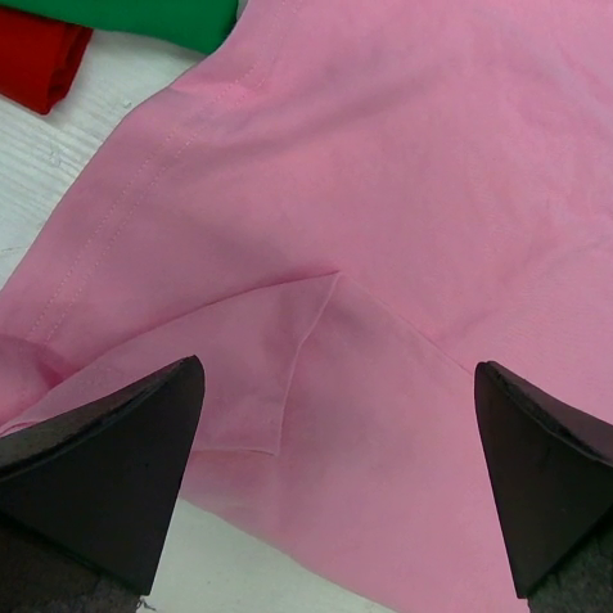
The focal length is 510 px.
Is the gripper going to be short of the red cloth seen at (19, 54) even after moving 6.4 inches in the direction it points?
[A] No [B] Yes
A

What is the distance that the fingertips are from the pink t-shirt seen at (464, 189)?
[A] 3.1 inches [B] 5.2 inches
B

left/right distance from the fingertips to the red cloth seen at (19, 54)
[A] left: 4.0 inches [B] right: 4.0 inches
A

